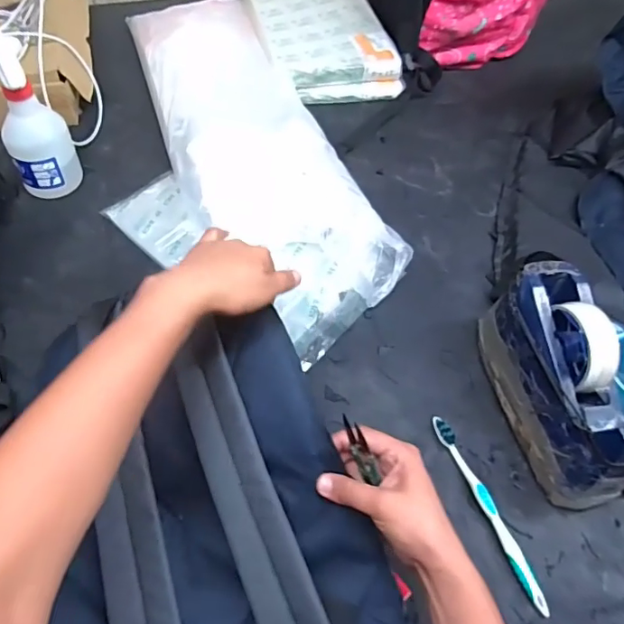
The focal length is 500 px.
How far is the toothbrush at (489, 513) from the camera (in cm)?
46.5
